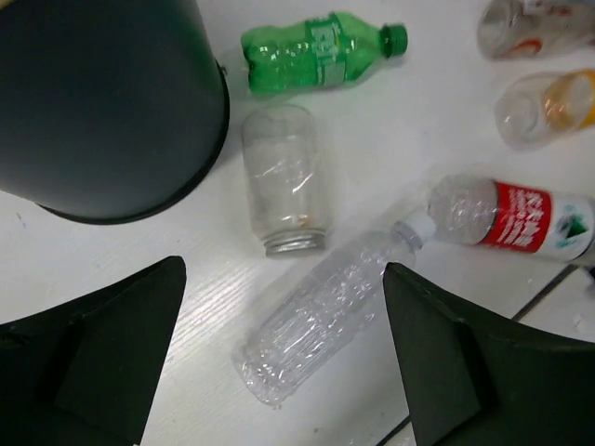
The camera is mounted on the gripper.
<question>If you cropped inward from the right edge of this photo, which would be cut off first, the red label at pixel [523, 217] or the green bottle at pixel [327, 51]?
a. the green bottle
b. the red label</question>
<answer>b.</answer>
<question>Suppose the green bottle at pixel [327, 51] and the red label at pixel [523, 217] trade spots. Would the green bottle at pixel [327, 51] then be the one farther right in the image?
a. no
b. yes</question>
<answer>b.</answer>
